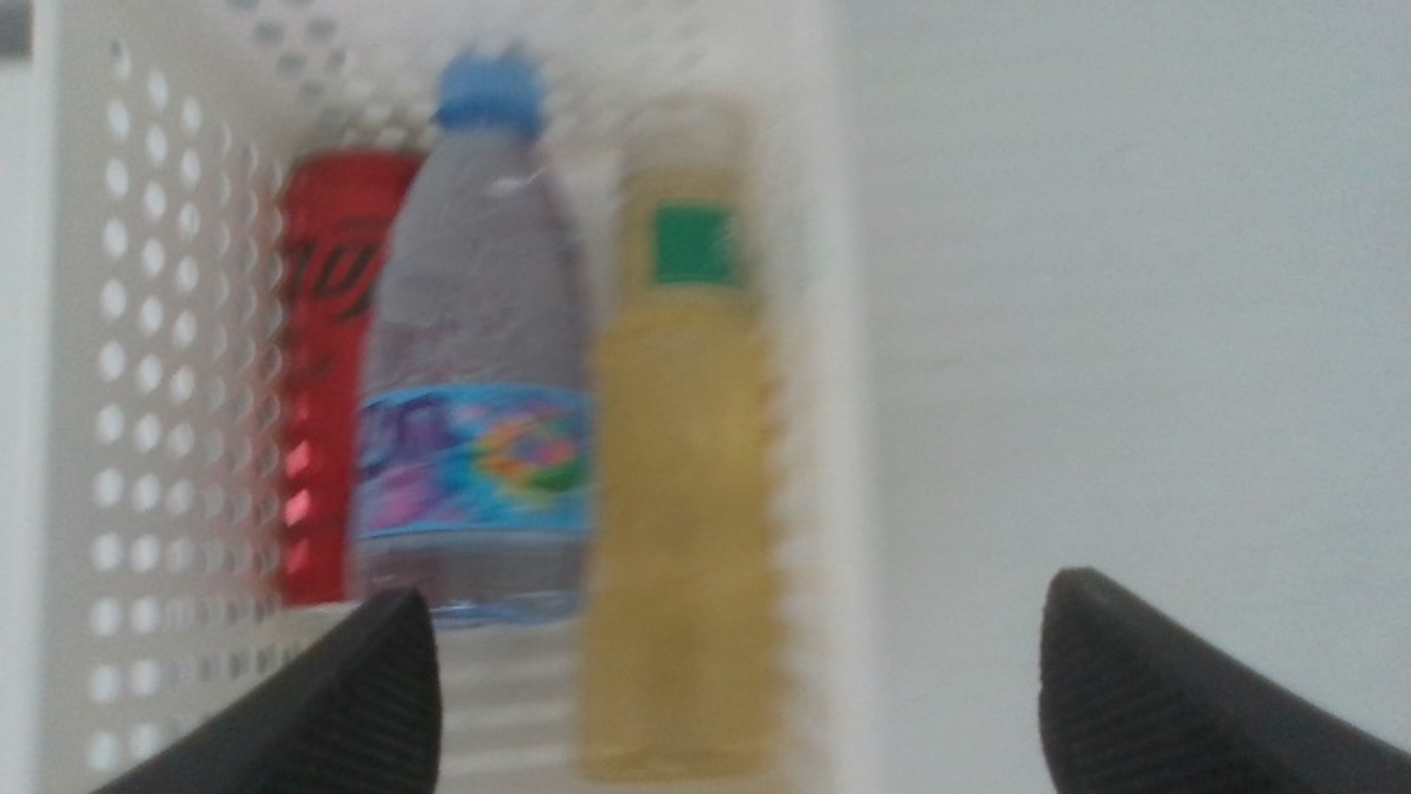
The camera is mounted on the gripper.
<question>what length is the bottle near [472, 497]</question>
<answer>16.7 cm</answer>
<question>i need the depth for the red can</question>
<answer>32.9 cm</answer>
<question>Judging by the image, how wide do you think the bottle near [472, 497] is?</question>
<answer>5.9 cm</answer>
